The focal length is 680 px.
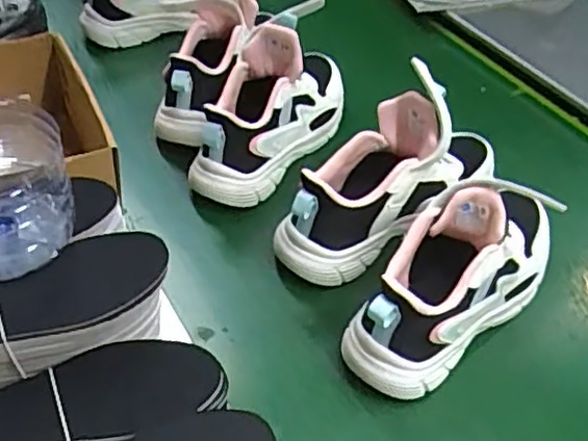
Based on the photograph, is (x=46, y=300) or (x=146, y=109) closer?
(x=46, y=300)

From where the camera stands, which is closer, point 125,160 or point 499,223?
point 499,223

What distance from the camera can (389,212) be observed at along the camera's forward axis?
0.63 m

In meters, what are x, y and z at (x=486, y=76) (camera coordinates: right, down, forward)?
(0.261, -0.196, 0.930)

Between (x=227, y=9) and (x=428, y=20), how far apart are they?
36.9 centimetres

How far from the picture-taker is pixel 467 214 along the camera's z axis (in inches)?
22.51

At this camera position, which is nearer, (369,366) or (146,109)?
(369,366)

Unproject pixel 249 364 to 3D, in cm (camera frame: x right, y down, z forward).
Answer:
(-3.8, 12.2, 57.9)

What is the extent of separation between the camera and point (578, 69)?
0.91m

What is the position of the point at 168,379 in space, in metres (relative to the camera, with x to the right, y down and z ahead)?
(-0.088, 0.110, 0.474)

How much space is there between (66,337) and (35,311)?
2.7 centimetres

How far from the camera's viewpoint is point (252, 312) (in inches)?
24.21

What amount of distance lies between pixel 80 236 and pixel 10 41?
285mm

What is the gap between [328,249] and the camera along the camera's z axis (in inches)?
24.44

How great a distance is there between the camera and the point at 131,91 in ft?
2.86

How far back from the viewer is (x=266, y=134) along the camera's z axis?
2.260ft

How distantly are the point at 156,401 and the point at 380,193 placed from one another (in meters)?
0.27

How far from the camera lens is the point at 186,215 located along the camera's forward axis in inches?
27.92

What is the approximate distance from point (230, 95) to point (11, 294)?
33.1 cm

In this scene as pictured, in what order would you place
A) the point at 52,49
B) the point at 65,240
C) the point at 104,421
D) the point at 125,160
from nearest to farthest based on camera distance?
the point at 104,421
the point at 65,240
the point at 52,49
the point at 125,160

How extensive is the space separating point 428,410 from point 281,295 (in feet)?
0.53

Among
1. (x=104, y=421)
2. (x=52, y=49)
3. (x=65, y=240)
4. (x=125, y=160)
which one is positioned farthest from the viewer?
(x=125, y=160)

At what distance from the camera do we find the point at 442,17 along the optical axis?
38.56 inches
